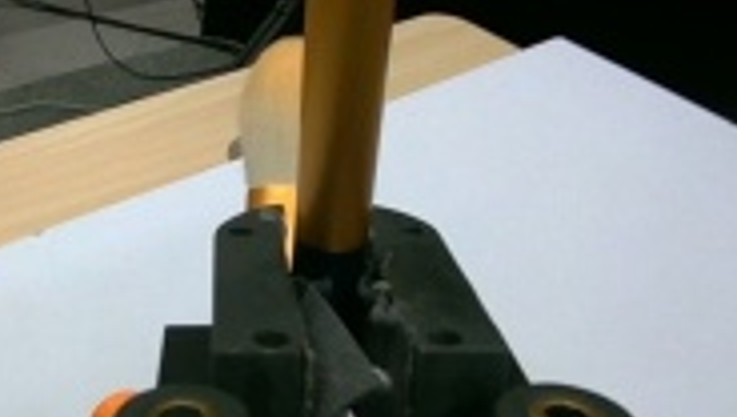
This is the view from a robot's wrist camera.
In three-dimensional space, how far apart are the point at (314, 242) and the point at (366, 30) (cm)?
2.9 centimetres
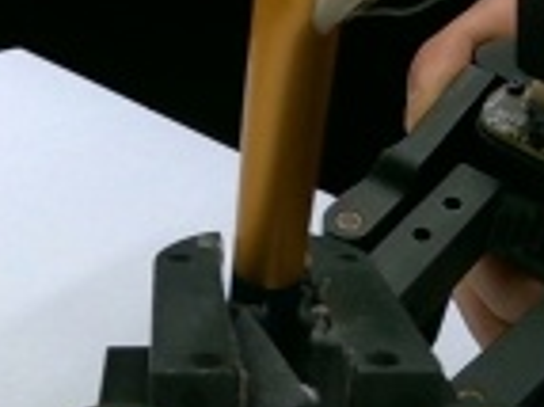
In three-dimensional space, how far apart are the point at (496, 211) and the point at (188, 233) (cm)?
31.0 centimetres
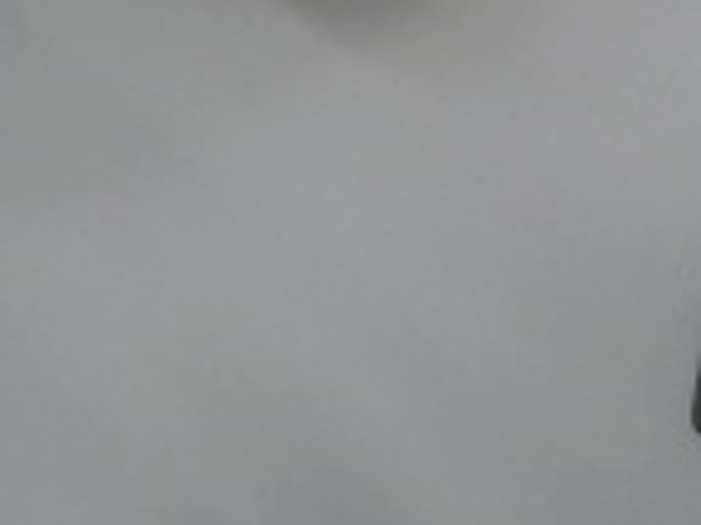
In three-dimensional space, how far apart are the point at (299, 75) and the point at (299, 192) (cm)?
3.9 centimetres
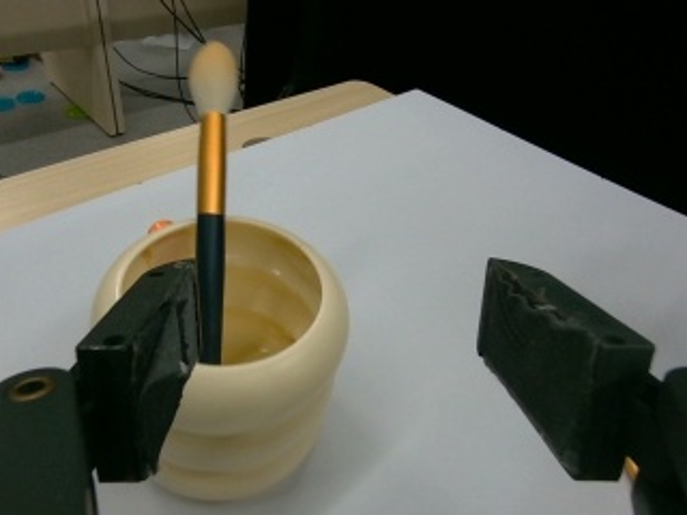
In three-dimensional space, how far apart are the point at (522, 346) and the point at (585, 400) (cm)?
1.7 centimetres
